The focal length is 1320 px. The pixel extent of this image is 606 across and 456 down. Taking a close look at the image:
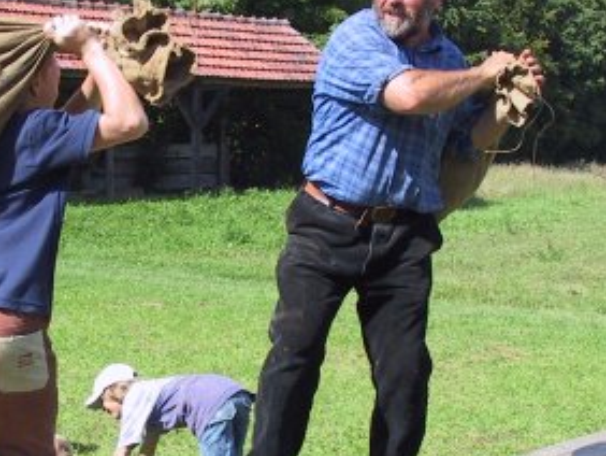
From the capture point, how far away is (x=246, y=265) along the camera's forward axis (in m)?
18.9

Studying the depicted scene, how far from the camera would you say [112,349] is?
11600 mm

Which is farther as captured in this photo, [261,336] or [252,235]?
[252,235]

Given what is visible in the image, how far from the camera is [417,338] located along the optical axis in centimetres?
451

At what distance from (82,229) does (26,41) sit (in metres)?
18.3

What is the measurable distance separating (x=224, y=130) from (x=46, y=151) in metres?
26.1

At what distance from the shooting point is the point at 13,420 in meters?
3.24

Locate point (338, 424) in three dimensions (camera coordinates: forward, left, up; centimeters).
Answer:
(872, -23, -130)

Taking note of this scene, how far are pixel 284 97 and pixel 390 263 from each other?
2740 centimetres

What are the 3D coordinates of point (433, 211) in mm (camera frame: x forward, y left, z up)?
(4612, -450, 56)

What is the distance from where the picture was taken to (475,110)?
4691 mm

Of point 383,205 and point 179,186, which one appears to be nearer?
point 383,205

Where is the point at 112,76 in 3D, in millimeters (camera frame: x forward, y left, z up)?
(3292, 480, 382)

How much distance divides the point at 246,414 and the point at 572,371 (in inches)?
200

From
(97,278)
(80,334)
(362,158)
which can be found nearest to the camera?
(362,158)

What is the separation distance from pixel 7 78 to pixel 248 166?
28324 millimetres

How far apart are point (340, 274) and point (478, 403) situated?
531cm

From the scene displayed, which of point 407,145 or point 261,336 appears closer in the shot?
point 407,145

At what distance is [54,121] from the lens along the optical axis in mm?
3271

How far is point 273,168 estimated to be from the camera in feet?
104

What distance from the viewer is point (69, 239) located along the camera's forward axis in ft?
67.7

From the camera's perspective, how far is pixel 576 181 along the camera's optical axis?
34.9m

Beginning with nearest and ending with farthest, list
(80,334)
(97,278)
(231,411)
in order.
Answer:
(231,411) < (80,334) < (97,278)
